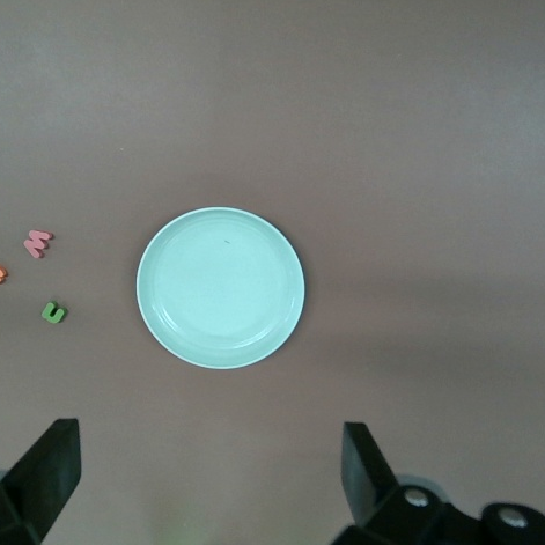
Input: How far does the hand need to go straight ahead to be even with the green plate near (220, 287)? I need it in millimeters. Digits only.
Output: 388
